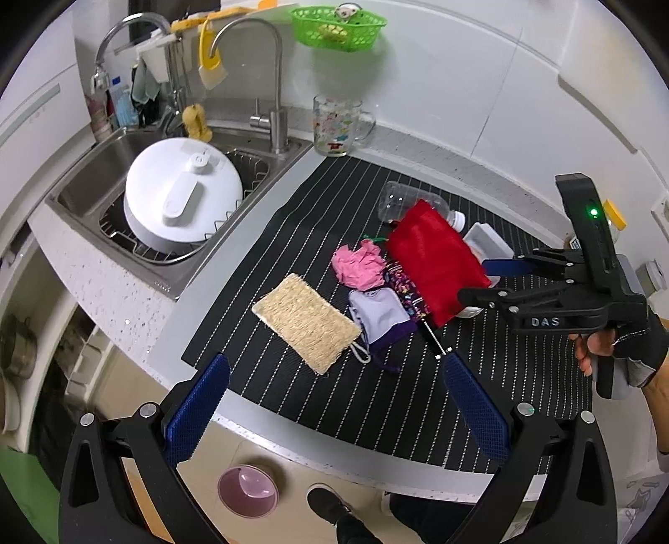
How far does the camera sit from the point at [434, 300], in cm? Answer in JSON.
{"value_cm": 28.2}
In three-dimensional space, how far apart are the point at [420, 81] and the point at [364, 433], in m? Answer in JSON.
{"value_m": 0.536}
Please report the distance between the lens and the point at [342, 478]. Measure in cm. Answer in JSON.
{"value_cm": 19.6}
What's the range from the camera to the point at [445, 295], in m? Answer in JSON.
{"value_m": 0.271}
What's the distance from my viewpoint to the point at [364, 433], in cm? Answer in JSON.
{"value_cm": 22.1}
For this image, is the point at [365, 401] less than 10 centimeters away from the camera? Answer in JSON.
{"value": false}
